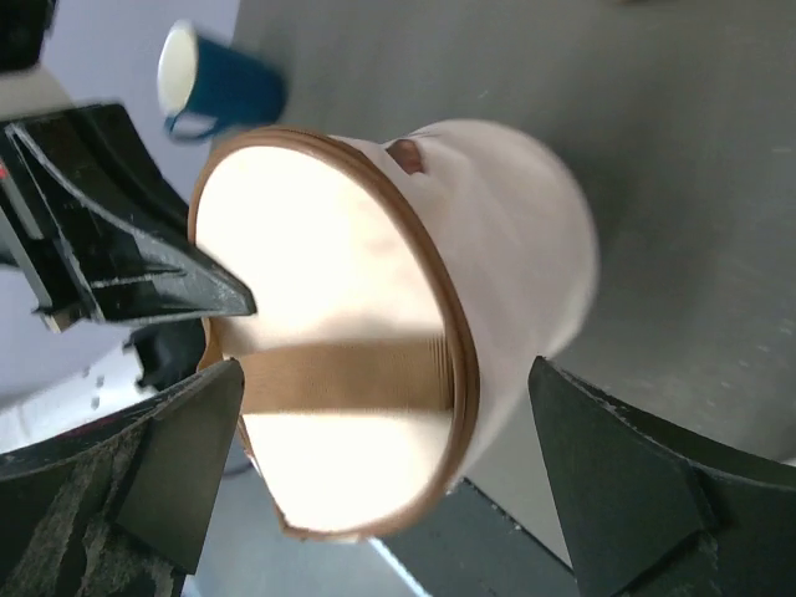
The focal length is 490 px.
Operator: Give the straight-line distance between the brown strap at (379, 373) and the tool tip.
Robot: 1.8 centimetres
